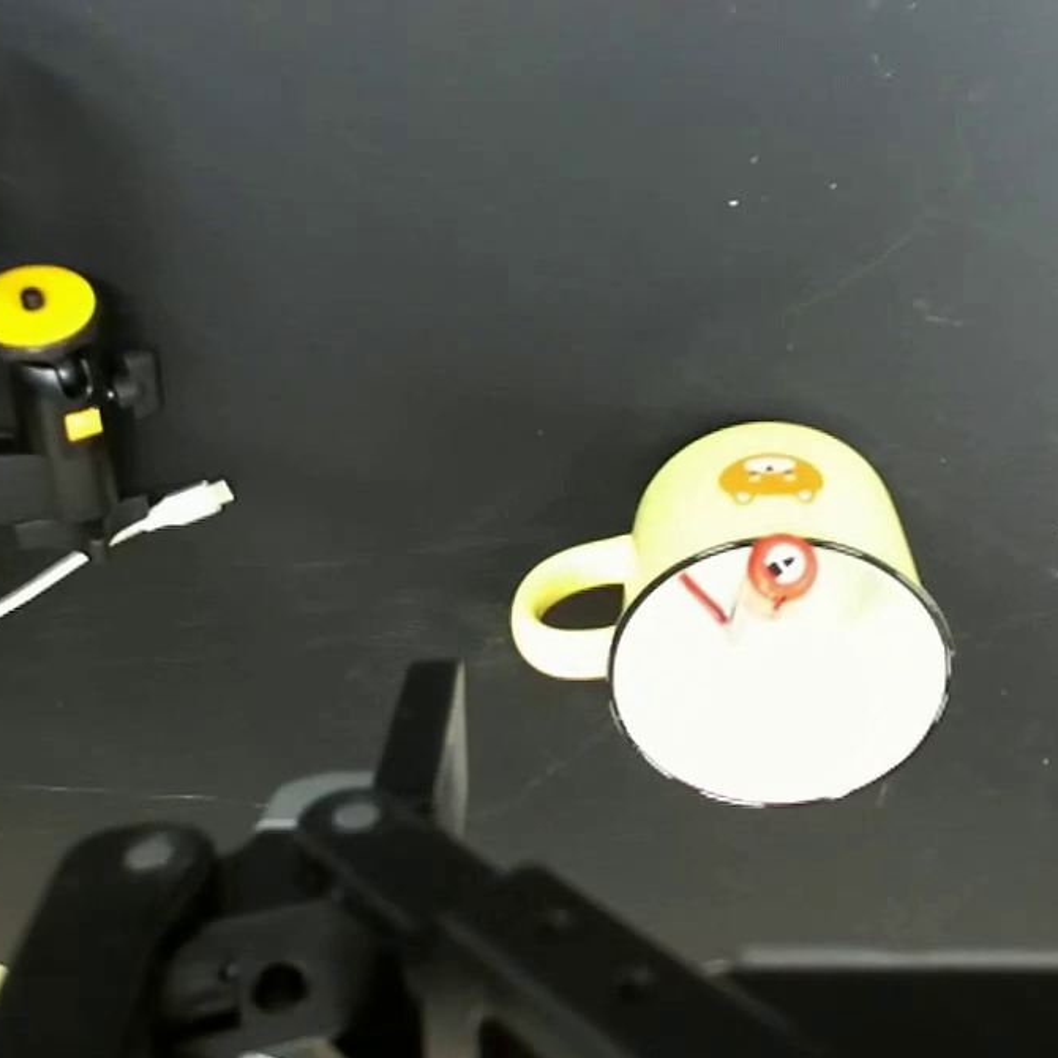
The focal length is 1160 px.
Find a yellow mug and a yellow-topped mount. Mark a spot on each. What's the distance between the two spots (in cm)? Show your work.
Yellow mug: at (772, 657), depth: about 31.7 cm
Yellow-topped mount: at (35, 302), depth: about 33.4 cm
Difference across the image: about 23.3 cm
Depth difference = 33.4 - 31.7 = 1.7 cm
Straight-line distance = sqrt(difference across the image^2 + depth difference^2) = sqrt(23.3^2 + 1.7^2) = 23.4 cm
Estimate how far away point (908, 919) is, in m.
0.495
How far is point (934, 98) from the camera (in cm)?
31.7
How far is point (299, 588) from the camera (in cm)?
42.7
